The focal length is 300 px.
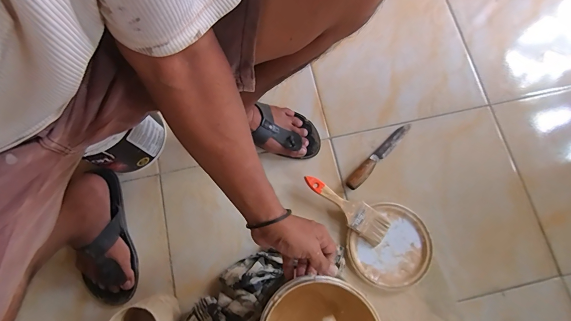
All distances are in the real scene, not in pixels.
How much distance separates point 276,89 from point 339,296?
0.475 metres

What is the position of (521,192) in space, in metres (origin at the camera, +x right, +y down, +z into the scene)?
(0.535, 0.072, 0.687)

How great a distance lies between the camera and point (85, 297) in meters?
0.628

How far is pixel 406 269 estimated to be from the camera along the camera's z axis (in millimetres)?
636

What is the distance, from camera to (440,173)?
0.698 meters

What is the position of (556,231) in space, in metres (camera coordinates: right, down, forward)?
(0.633, 0.166, 0.708)

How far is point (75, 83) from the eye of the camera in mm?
259

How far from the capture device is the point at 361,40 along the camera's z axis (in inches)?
30.47

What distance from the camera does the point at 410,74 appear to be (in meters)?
0.773

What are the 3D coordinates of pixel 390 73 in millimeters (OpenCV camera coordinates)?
(265, -218, 764)

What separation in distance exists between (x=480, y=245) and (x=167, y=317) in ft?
2.133

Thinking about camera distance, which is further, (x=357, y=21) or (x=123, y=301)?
(x=123, y=301)

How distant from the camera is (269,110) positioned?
0.679m

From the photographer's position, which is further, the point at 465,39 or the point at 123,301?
the point at 465,39

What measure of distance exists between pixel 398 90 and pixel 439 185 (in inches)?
9.91

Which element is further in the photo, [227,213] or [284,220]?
[227,213]

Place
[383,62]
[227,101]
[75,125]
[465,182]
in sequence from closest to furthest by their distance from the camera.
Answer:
[227,101] → [75,125] → [465,182] → [383,62]

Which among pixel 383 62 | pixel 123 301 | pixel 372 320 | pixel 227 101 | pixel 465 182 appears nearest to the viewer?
pixel 227 101

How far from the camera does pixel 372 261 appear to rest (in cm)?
64.1

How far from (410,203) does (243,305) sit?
410 millimetres

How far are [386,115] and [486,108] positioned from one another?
0.830 feet

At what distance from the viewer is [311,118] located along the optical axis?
0.726 meters

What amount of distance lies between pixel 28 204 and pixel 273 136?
16.58 inches
